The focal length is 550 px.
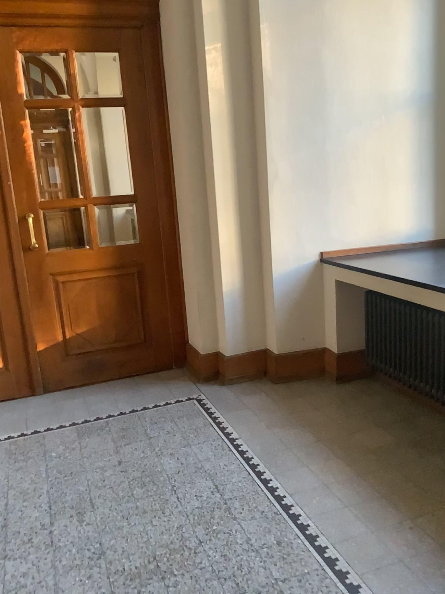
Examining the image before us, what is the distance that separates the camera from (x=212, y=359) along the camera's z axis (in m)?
4.19

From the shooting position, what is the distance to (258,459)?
302cm

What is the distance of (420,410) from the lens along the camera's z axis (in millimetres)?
3422

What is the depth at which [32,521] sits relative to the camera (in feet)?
8.56

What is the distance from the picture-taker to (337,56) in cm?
371

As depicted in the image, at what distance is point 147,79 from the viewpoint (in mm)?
4055

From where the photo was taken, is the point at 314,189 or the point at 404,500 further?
the point at 314,189

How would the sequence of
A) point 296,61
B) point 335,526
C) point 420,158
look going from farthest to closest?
1. point 420,158
2. point 296,61
3. point 335,526

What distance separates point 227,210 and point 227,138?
0.50 metres

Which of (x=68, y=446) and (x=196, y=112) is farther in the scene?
(x=196, y=112)

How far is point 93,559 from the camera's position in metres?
2.32

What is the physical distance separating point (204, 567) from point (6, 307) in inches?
101

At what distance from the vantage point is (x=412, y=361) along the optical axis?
11.3 feet

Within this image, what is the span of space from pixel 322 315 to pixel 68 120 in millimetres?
2325

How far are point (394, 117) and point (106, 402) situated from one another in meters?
2.90

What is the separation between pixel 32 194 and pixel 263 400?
2.20 meters

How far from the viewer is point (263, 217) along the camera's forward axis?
3.87 m

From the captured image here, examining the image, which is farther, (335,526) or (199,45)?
(199,45)

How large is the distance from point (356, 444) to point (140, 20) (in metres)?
3.24

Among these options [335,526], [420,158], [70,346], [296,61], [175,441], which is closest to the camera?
[335,526]

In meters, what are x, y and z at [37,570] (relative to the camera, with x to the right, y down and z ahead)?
(-0.76, 1.12, 2.29)

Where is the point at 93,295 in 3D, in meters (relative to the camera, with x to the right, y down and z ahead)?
(-0.99, -0.01, 4.25)

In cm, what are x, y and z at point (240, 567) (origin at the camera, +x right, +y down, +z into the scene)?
(7, 108, 222)
